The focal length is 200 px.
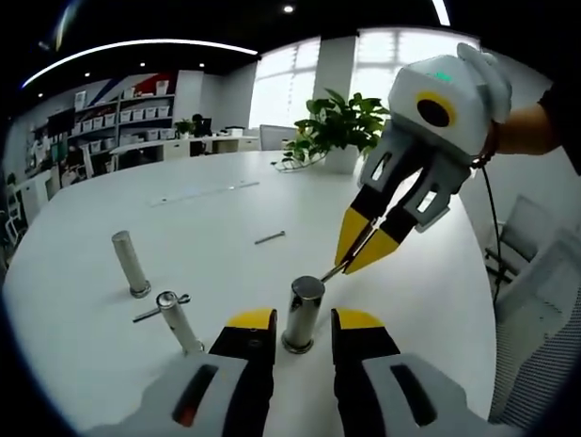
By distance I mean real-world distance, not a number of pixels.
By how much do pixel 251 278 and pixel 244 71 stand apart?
5.463 metres

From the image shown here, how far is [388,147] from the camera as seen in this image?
13.5cm

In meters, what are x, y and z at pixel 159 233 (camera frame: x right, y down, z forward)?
(-0.199, 0.021, 0.254)

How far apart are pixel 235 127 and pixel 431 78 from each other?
443.3cm

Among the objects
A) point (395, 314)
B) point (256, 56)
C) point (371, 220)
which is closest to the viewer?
point (371, 220)

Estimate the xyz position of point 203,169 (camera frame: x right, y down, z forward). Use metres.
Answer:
(-0.313, -0.177, 0.652)

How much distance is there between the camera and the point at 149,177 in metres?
0.525

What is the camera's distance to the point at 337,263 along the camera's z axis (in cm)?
15.1

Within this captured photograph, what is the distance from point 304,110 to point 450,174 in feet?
11.225

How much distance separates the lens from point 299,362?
11.9cm

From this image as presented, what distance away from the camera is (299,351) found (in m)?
0.126

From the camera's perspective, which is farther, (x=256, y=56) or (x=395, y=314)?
(x=256, y=56)

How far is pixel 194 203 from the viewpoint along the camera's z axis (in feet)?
1.195

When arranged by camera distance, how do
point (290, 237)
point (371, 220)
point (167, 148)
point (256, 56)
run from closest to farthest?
point (371, 220) → point (290, 237) → point (167, 148) → point (256, 56)

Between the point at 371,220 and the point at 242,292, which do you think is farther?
the point at 242,292

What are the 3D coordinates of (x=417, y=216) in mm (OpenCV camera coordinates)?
(90, -2, 121)

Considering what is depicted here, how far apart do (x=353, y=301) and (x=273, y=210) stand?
0.766 feet

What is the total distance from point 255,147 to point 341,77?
1.888 m

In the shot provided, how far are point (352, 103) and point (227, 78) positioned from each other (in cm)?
560.2

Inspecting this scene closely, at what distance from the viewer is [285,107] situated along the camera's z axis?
10.883 feet

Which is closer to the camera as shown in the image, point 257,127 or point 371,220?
point 371,220

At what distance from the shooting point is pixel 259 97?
12.469ft

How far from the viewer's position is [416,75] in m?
0.071
